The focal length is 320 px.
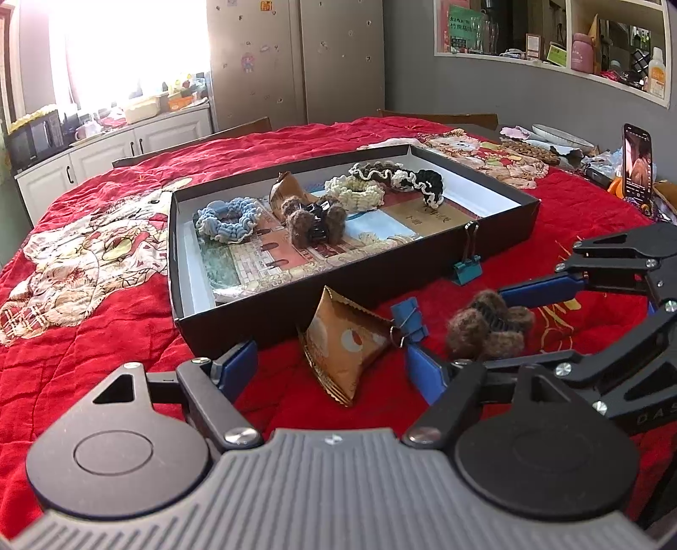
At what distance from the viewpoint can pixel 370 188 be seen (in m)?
0.327

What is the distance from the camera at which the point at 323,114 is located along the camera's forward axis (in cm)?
147.5

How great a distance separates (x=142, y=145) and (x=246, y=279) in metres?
1.752

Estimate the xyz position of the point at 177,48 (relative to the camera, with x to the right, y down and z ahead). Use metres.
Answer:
(-1.054, -1.479, 1.529)

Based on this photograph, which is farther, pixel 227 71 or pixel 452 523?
pixel 227 71

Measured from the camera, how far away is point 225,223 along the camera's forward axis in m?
0.272

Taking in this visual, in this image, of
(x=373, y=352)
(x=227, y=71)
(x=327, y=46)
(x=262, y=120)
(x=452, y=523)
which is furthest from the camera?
(x=327, y=46)

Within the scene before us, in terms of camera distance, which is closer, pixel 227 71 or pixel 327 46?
pixel 227 71

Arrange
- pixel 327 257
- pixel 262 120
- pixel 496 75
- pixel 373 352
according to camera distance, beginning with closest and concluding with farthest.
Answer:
pixel 373 352 → pixel 327 257 → pixel 262 120 → pixel 496 75

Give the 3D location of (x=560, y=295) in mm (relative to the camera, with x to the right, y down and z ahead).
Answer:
(136, 16, 154)

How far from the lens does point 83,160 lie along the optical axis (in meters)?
1.313

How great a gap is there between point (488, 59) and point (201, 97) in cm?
157.3

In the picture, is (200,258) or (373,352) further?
(200,258)

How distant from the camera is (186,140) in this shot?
156.2 cm

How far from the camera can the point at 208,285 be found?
225mm

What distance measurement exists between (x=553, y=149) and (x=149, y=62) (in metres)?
2.281

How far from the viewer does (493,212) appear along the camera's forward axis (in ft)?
0.999

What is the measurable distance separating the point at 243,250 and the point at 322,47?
147.3 cm

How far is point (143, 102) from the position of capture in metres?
1.443

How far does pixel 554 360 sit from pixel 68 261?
17.54 inches

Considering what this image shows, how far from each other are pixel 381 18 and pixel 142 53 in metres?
1.559

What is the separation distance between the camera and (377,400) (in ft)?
0.500

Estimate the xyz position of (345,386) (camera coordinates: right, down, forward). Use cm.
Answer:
(0.5, 5.8, 14.8)
